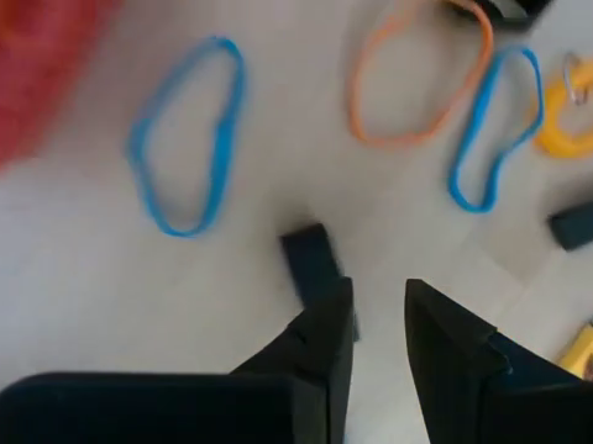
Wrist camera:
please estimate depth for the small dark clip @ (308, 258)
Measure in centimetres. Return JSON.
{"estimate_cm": 16.3}
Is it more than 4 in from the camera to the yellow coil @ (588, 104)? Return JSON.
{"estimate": true}
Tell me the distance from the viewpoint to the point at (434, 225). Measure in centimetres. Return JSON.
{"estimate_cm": 17.9}
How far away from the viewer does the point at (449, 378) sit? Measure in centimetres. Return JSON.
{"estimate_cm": 7.0}
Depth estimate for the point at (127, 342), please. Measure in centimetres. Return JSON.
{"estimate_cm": 16.9}
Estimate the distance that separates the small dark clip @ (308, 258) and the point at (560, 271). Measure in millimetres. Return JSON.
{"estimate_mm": 136}
